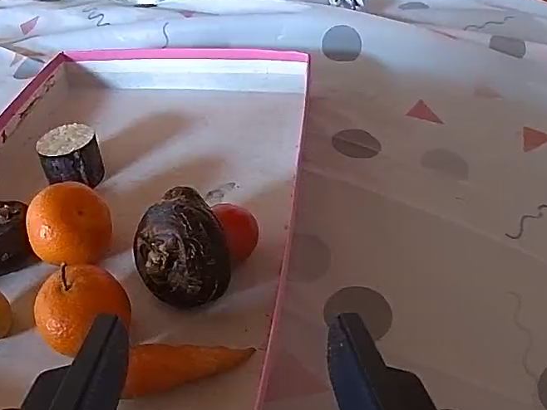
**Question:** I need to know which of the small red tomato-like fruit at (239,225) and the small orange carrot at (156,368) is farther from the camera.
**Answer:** the small red tomato-like fruit

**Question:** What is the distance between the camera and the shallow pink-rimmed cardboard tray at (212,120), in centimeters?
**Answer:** ~31.9 cm

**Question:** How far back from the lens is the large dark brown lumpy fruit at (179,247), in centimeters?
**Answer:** ~19.6 cm

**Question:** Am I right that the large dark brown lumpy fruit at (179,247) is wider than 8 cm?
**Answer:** nope

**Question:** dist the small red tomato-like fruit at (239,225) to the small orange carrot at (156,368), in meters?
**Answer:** ~0.073 m

